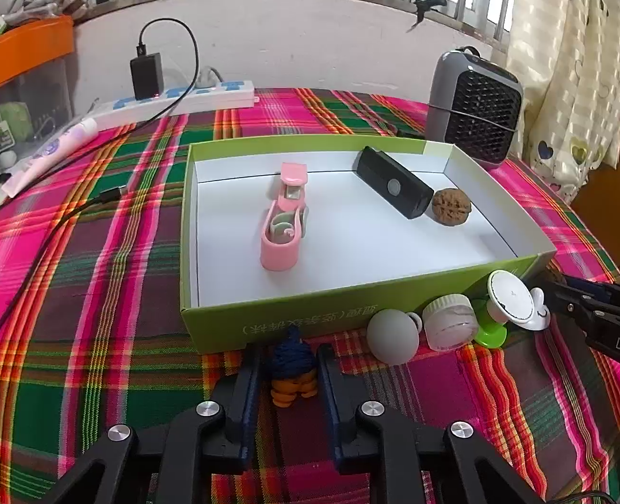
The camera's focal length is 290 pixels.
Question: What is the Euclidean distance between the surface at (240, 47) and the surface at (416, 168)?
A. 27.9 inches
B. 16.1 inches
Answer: B

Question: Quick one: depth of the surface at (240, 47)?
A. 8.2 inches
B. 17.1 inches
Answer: B

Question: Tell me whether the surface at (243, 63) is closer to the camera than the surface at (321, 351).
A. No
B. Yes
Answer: A

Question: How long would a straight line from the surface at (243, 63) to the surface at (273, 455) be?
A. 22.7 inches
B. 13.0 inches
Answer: A

